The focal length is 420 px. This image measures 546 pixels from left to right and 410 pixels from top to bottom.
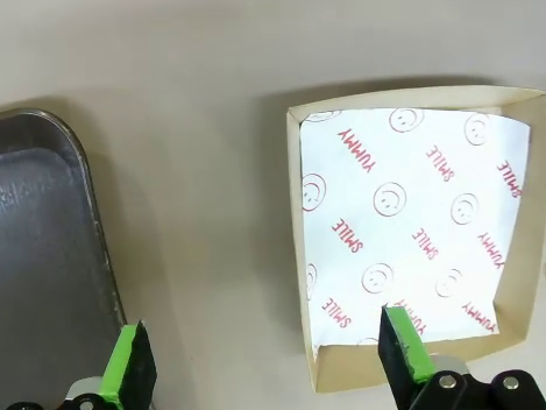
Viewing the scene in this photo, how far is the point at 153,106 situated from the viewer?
18.6cm

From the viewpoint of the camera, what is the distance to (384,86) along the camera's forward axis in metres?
0.192

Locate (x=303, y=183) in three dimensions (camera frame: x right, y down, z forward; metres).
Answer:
(0.014, -0.010, 0.195)

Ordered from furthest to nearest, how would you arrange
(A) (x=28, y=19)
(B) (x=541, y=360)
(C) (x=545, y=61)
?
(B) (x=541, y=360)
(C) (x=545, y=61)
(A) (x=28, y=19)

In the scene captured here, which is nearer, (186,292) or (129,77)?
(129,77)

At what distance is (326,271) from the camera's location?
0.700ft

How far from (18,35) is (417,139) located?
20.6 cm

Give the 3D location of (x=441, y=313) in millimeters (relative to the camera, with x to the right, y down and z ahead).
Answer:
(98, 63, 226)

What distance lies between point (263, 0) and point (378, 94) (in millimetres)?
68

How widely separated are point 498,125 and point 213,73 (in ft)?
0.487

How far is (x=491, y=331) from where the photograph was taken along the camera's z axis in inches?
8.94

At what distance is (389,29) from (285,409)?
219 millimetres

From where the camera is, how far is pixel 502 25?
0.613 feet

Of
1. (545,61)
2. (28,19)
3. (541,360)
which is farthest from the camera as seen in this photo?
(541,360)

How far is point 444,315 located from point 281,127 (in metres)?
0.142

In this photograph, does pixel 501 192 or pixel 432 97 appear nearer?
pixel 432 97

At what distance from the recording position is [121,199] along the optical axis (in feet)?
0.646

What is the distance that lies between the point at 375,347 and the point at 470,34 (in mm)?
176

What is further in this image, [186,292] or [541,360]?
[541,360]

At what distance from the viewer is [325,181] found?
7.81 inches

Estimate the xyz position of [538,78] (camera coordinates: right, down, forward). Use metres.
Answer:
(0.149, -0.069, 0.196)

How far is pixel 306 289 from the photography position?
19.5cm

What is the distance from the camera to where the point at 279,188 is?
20.1cm
